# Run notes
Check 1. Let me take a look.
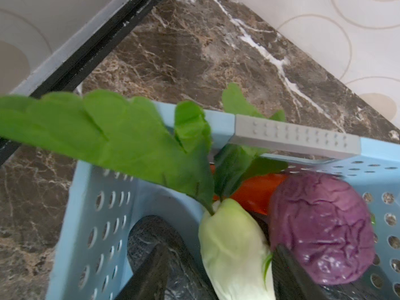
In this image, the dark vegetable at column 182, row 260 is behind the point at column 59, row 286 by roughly 51 mm.
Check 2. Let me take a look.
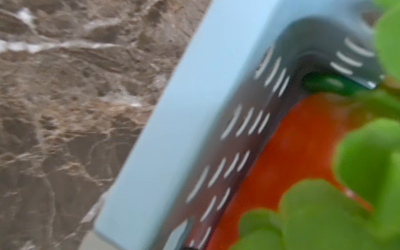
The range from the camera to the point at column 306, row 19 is 69 mm.
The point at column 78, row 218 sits 164 mm from the camera.
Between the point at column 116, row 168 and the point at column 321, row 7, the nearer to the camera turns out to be the point at column 321, row 7.
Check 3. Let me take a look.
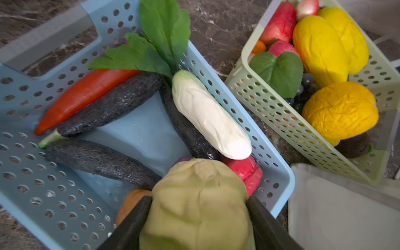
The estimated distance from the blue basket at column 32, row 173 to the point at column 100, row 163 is 55 mm.
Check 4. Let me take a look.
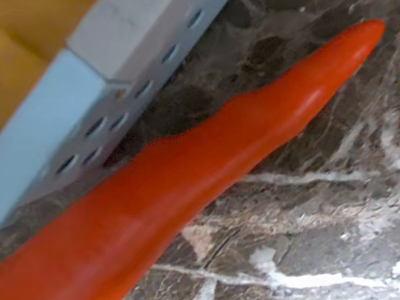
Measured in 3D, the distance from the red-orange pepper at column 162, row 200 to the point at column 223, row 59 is 62 mm.
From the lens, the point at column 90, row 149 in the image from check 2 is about 162 mm away.
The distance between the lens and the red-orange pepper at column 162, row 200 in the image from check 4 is 134 mm.
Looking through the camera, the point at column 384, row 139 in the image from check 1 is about 210 mm away.
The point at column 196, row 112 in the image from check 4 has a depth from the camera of 173 mm.
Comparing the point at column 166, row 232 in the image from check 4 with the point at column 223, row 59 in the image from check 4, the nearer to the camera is the point at column 166, row 232 in the image from check 4.
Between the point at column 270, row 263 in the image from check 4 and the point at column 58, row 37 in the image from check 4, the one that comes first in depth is the point at column 58, row 37 in the image from check 4.
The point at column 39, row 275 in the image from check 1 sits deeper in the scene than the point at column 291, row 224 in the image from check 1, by 49 mm.
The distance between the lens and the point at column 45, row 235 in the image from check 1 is 150 mm.
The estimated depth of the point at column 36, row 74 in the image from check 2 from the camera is 169 mm.
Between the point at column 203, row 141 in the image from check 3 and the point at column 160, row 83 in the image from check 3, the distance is 95 mm.
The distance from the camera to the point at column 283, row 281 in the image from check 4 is 170 mm.
